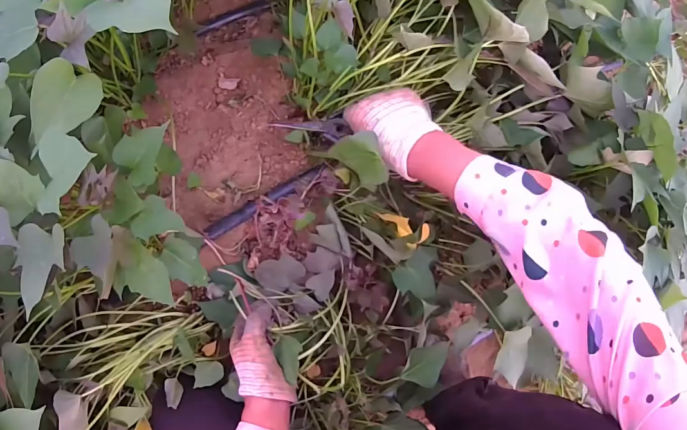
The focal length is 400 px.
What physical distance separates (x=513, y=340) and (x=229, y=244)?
400 mm

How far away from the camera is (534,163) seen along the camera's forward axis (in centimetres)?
48.3

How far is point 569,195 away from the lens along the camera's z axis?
312 millimetres

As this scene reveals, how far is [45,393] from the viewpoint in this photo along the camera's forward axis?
32.0cm

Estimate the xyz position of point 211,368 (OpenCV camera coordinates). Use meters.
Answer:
(-0.169, 0.193, 0.459)

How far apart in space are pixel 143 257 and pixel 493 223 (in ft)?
1.066

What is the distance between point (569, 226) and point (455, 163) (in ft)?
0.425

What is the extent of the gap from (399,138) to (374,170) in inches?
1.77

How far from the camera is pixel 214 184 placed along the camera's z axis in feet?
1.807

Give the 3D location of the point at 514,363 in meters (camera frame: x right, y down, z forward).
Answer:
(0.214, 0.176, 0.432)

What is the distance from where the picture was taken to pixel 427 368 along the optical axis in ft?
1.510

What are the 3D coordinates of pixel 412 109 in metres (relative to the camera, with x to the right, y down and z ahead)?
(0.074, -0.116, 0.416)

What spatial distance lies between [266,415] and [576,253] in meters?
0.355

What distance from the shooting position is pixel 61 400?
321 mm

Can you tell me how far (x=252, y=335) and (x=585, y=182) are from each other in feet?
1.657

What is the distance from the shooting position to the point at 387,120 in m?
0.415

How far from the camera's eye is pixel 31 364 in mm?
263

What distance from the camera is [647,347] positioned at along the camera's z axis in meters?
0.203
